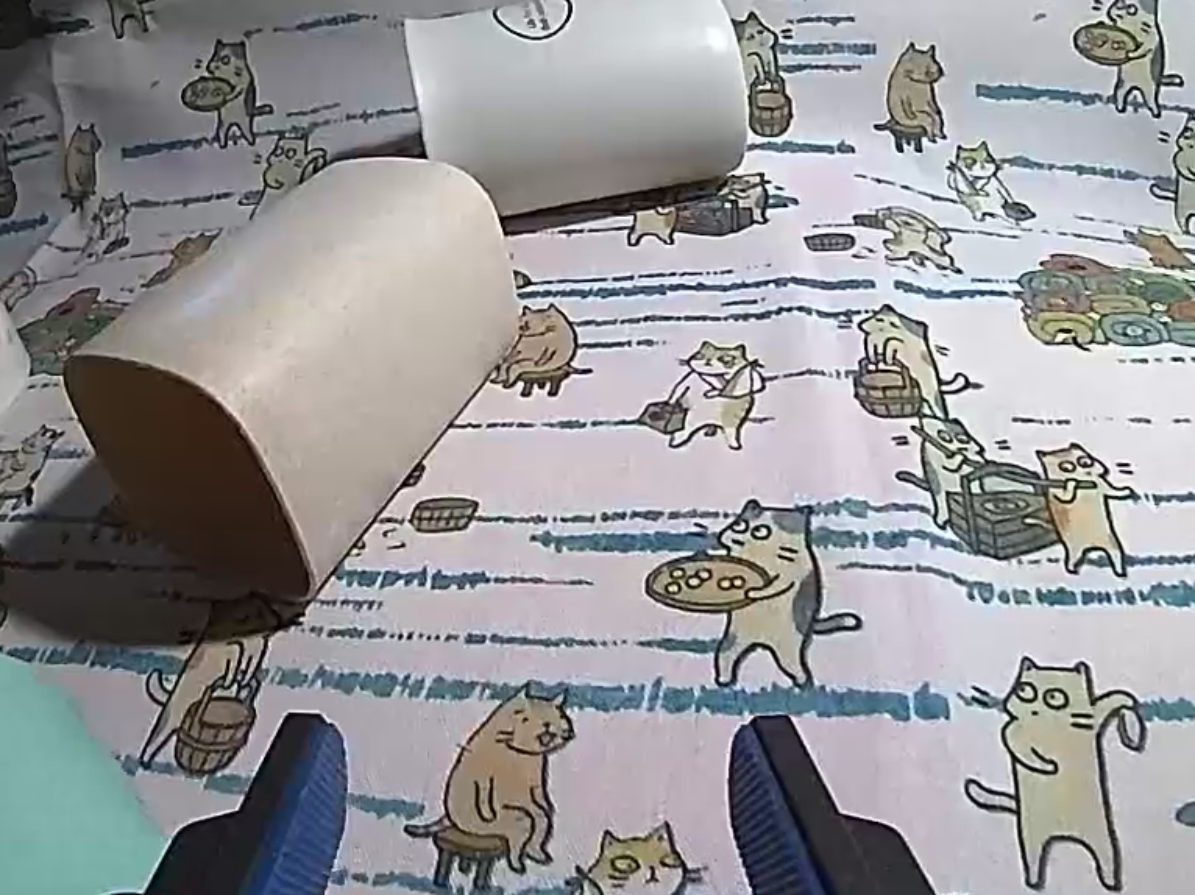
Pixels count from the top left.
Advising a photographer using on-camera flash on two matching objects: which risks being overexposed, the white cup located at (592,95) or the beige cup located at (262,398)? the beige cup
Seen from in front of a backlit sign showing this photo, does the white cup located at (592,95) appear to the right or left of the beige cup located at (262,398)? right
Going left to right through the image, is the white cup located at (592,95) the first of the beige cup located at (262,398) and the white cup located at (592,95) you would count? no
